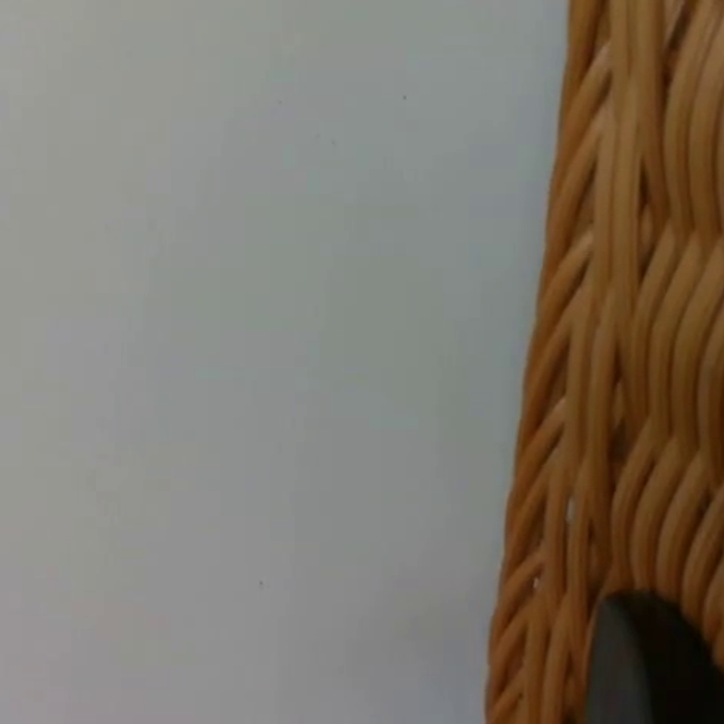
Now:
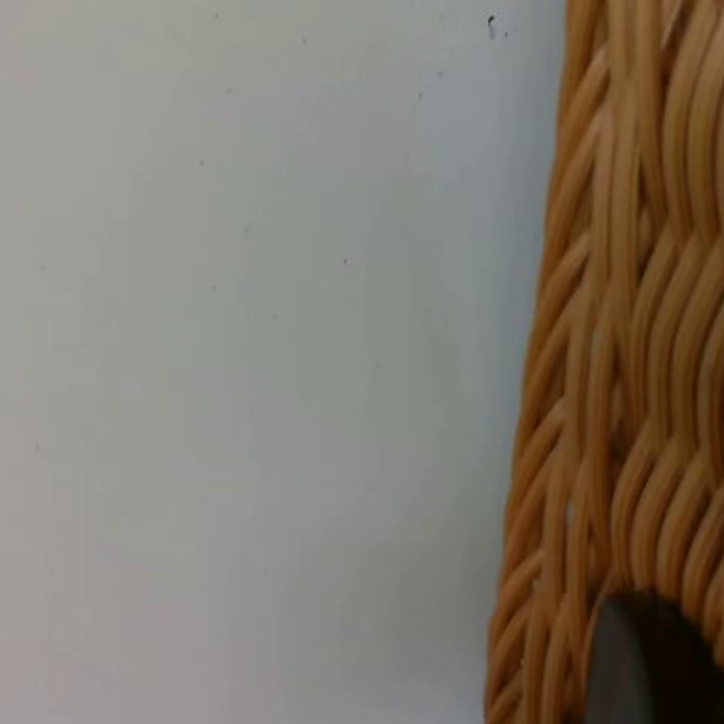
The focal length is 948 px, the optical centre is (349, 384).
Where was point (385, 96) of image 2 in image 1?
out of view
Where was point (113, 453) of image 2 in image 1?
[162, 249]
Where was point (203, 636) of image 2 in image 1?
[238, 447]
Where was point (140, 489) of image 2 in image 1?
[185, 289]
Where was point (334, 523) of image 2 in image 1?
[370, 358]
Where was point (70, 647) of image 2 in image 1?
[112, 432]
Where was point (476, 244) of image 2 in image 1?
[524, 100]
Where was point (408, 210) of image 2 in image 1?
[458, 55]
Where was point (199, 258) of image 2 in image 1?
[253, 70]
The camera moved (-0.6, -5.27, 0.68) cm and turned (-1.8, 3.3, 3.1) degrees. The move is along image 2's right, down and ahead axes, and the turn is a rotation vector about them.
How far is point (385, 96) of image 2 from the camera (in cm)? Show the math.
Match in image 1: out of view, so can't triangulate
Depth by eye ≈ 24.3 cm
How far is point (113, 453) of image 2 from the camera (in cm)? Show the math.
Match in image 1: (162, 249)
Lens distortion: small
Without the rotation = (162, 249) rotated by (1.8, -3.3, -3.1) degrees = (96, 228)
Parallax in y = 228 - 453 = -225 px
Pixels from centre = 228 - 384 = -156 px
Depth = (focal length * move down - pixels from centre * move ahead) / parallax = (948 * (-5.27) - (-156) * 0.68) / (-225) = (-4995.96 - (-106.08)) / (-225) = -4889.88 / (-225) = 21.7 cm
